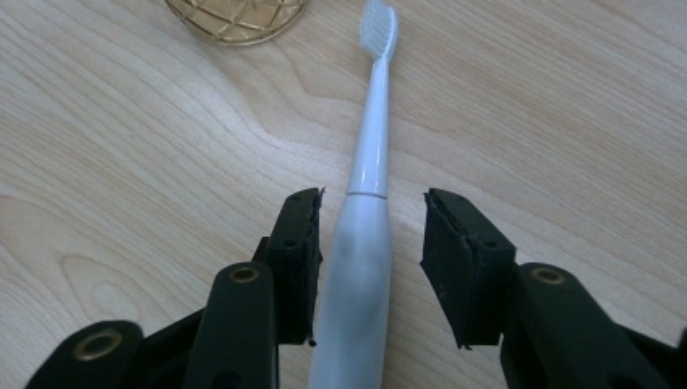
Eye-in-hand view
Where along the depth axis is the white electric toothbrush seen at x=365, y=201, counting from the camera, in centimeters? Looks like 12.9cm.
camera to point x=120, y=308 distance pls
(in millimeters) Looks like 143mm.
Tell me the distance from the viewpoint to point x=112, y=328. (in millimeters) Depth: 58mm.
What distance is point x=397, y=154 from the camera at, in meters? 0.147m from the camera.
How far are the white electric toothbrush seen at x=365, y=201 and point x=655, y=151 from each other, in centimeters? Close to 11.8cm.
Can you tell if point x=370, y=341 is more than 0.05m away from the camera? yes
